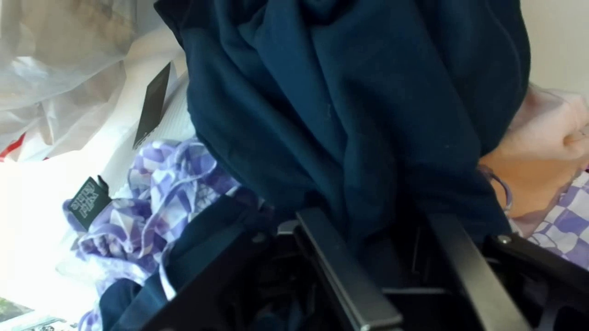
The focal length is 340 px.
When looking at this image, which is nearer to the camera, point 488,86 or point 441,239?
point 441,239

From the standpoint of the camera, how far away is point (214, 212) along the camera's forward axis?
0.590ft

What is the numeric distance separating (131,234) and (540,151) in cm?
22.9

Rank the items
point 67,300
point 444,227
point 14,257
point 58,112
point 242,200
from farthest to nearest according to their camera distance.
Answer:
point 67,300 > point 14,257 > point 58,112 > point 242,200 > point 444,227

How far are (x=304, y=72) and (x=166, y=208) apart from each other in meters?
0.123

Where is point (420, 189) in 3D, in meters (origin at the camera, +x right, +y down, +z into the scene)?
(0.048, 0.008, 0.130)

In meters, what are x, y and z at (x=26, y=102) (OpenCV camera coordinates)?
(-0.166, -0.040, 0.208)

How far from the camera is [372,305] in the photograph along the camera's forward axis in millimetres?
77

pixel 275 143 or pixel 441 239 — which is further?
pixel 275 143

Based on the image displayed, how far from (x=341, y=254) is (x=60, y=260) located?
0.928ft

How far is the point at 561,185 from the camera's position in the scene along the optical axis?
0.193m

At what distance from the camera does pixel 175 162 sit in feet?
0.644

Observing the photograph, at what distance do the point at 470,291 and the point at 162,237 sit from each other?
168 mm

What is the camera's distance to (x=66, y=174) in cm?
43.2

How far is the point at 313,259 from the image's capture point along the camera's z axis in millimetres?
101

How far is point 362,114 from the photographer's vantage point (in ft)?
0.390

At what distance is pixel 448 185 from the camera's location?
128mm

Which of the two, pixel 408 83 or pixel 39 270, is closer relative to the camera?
pixel 408 83

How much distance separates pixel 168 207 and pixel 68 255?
14.8cm

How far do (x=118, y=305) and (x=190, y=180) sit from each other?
0.293 ft

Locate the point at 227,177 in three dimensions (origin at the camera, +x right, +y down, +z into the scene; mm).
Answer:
(-38, 6, 189)

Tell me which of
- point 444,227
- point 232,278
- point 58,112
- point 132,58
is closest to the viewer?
point 232,278

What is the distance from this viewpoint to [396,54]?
117mm
